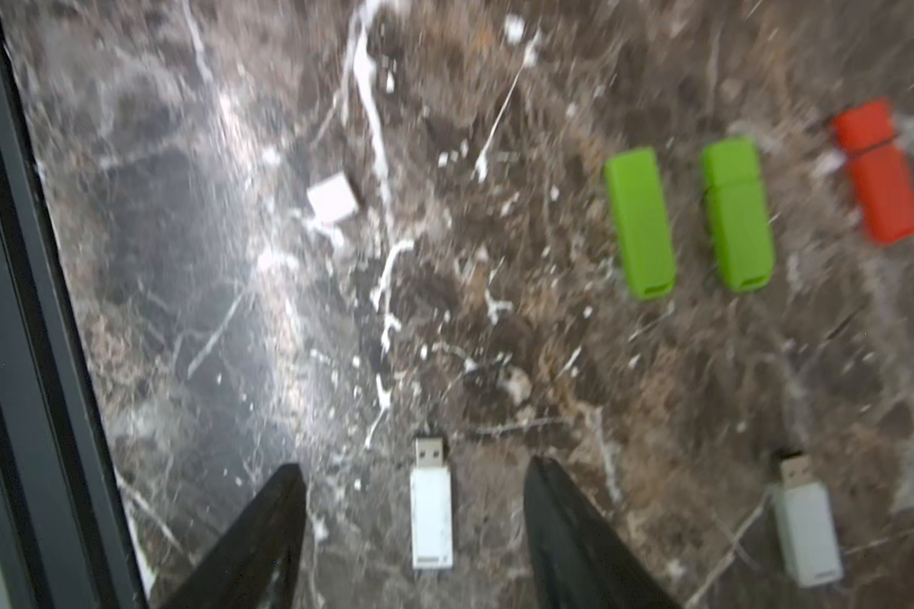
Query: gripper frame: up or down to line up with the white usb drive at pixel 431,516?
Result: Down
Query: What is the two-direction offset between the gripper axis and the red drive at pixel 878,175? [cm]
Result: Right 19.2 centimeters, up 4.3 centimeters
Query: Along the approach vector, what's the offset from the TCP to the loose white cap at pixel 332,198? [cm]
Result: Approx. 9.9 centimeters
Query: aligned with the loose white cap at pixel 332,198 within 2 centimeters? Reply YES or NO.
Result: NO
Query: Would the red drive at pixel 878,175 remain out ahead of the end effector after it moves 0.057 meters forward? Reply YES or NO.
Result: YES
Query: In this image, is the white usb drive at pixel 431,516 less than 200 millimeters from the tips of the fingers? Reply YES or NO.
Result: YES
